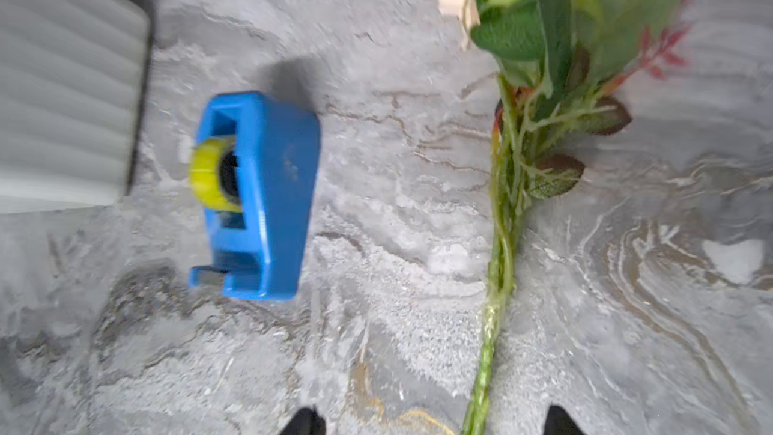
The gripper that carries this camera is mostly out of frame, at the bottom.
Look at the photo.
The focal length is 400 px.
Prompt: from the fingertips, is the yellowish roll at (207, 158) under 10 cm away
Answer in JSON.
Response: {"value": false}

